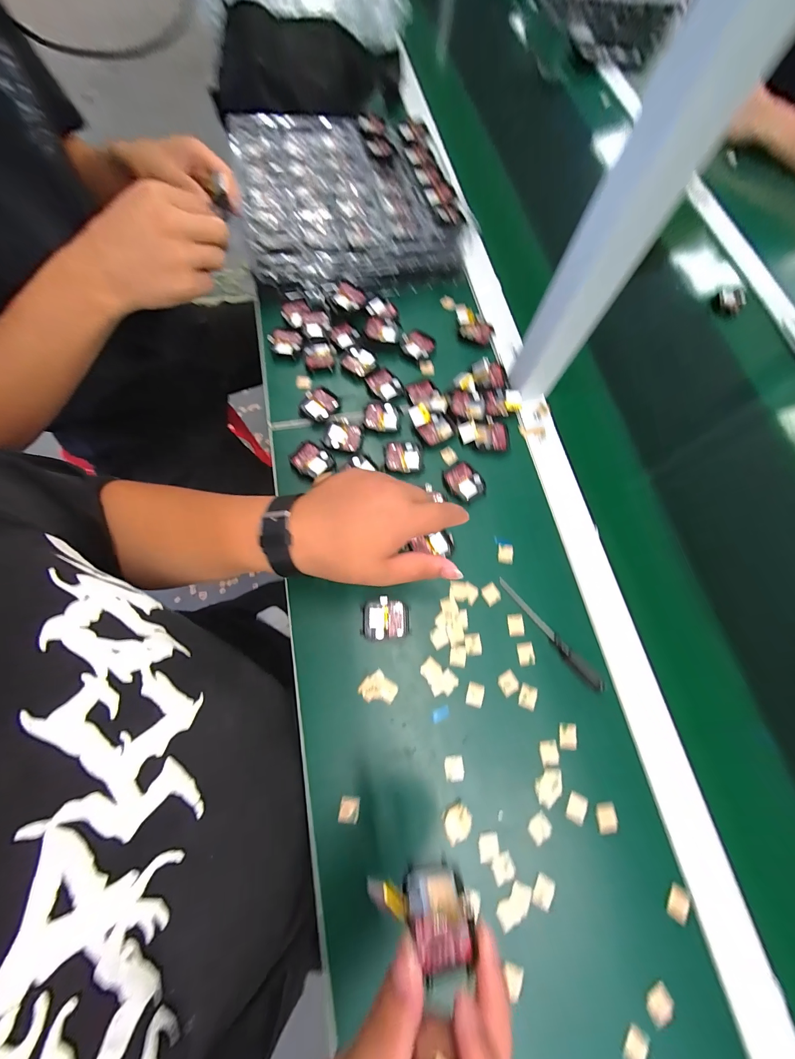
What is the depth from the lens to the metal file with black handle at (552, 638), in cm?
34.6
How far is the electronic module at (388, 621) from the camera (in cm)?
34.6
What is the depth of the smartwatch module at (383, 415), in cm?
41.8
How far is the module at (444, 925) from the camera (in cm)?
19.9
